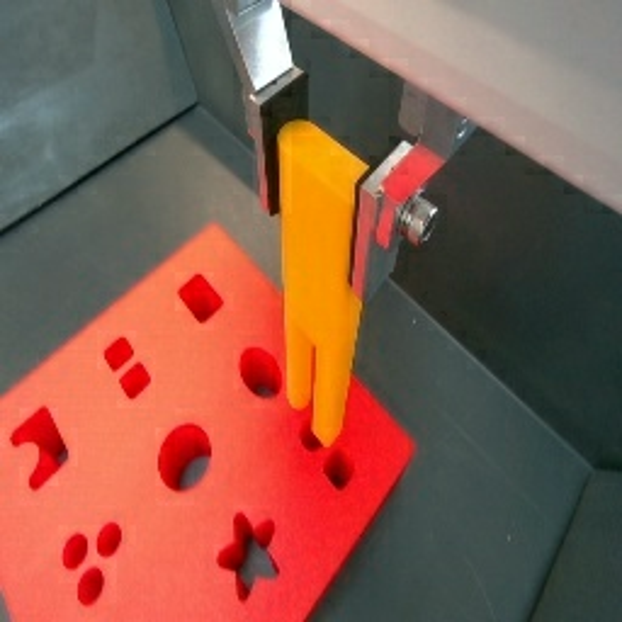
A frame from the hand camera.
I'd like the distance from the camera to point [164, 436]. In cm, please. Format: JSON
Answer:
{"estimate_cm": 26}
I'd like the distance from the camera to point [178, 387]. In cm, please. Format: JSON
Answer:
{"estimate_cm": 28}
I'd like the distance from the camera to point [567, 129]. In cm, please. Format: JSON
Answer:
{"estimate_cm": 6}
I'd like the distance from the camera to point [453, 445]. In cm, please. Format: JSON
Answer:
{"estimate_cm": 31}
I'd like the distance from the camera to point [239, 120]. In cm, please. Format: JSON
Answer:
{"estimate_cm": 47}
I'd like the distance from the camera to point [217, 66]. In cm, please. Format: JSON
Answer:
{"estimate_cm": 46}
